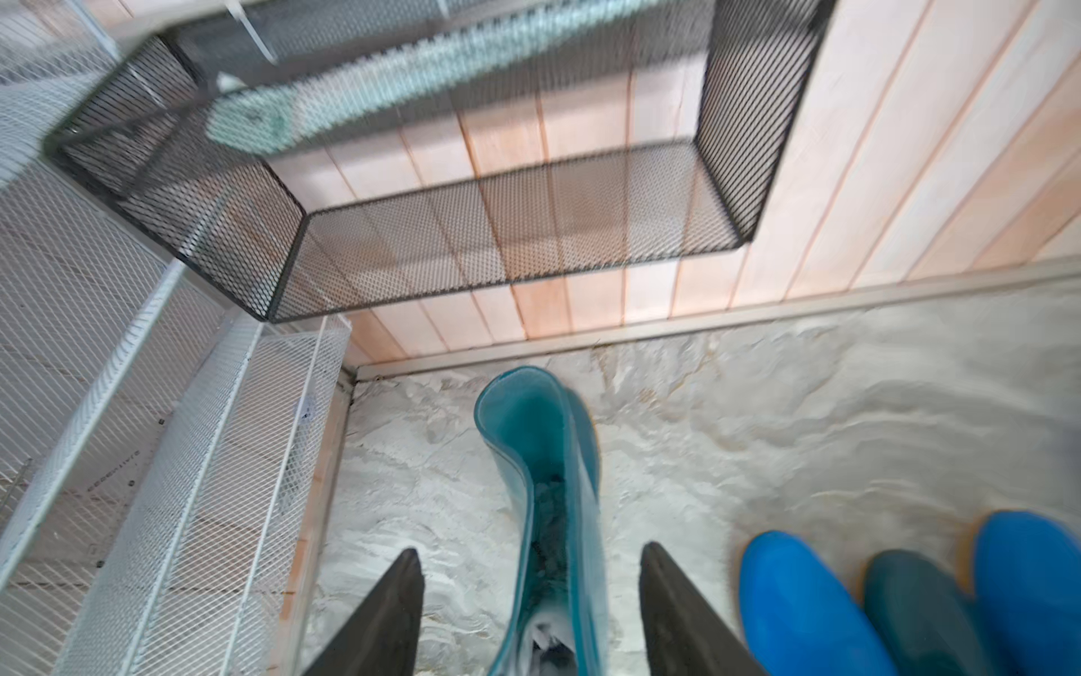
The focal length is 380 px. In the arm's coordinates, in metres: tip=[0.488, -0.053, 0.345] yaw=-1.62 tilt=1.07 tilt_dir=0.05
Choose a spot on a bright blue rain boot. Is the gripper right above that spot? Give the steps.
Bright blue rain boot: at (808, 632)
Going straight down, the gripper lands at: (594, 602)
Offset right in the picture ≈ 0.162 m
Offset up in the picture ≈ -0.021 m
Picture right, in the arm's axes = (cos(yaw), sin(yaw)) = (cos(-1.62), sin(-1.62)) = (-0.049, -0.999)
Picture up, in the arm's axes = (-sin(yaw), cos(yaw)) = (0.999, -0.049)
Move = offset right × picture right + offset up × picture up = 0.162 × (-0.049, -0.999) + (-0.021) × (0.999, -0.049) = (-0.029, -0.161) m
Target = tip + move = (0.488, -0.053) + (-0.029, -0.161) = (0.459, -0.214) m
Distance to move = √((-0.029)² + (-0.161)²) = 0.164 m
Lined up (within 0.02 m)? 0.164 ≥ 0.02, so no
